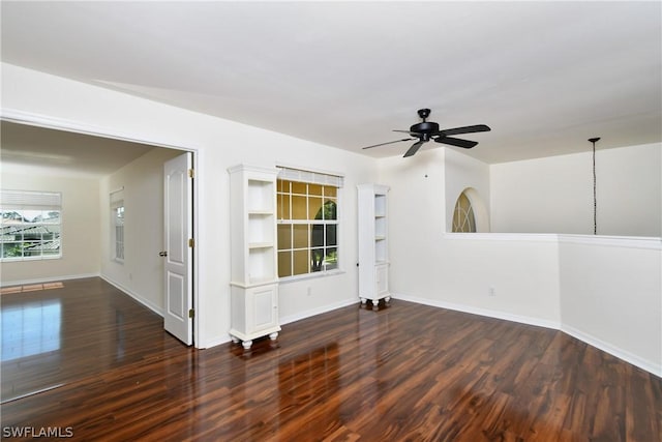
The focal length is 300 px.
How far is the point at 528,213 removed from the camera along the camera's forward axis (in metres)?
5.86

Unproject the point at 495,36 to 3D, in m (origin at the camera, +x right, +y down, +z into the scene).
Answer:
(1.05, -1.17, 1.93)

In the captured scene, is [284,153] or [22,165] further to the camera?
[22,165]

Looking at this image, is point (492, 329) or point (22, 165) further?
point (22, 165)

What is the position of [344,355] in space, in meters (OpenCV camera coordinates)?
(0.14, 1.36, 3.07)

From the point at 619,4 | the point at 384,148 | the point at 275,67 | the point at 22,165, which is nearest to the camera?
the point at 619,4

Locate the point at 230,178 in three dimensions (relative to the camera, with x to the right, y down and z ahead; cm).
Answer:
(-117, -49, 354)

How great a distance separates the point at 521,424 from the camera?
2023mm

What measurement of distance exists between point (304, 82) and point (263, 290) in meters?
2.22

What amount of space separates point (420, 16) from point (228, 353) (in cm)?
332

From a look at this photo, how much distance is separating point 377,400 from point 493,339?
1.93 m

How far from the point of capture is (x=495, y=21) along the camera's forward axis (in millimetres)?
1775

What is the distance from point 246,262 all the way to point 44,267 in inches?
278

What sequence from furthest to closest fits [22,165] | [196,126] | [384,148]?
[22,165] → [384,148] → [196,126]

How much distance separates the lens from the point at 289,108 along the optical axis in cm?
312

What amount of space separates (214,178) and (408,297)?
361 cm

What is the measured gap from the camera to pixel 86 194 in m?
7.79

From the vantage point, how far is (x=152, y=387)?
8.22 feet

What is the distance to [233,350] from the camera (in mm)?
3234

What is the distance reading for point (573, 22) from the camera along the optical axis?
5.90ft

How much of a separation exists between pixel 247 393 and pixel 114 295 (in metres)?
4.78

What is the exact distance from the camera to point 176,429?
200 centimetres

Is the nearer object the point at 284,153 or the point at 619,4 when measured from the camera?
the point at 619,4
